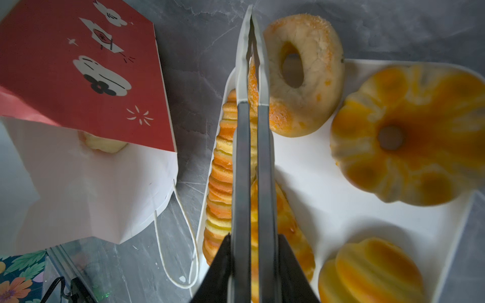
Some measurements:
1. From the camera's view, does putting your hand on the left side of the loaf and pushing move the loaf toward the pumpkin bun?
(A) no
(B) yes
B
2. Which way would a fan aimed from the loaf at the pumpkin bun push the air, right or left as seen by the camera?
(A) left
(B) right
B
